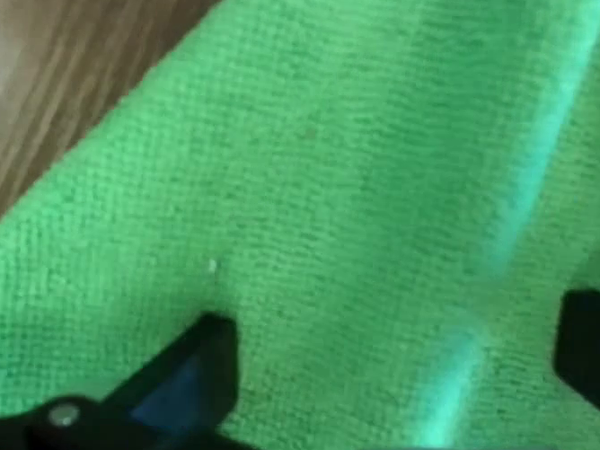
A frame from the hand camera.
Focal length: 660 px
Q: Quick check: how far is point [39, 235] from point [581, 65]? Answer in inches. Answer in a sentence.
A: The segment joining point [39, 235] and point [581, 65] has a length of 4.4 in.
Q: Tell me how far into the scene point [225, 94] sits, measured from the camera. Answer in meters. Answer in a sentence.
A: From the viewpoint of this photo, point [225, 94] is 0.131 m away.
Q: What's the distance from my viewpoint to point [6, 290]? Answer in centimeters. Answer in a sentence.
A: The range from the camera to point [6, 290] is 12.9 cm.
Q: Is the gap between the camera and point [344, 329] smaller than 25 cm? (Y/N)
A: Y
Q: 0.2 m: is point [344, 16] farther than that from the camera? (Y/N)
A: N
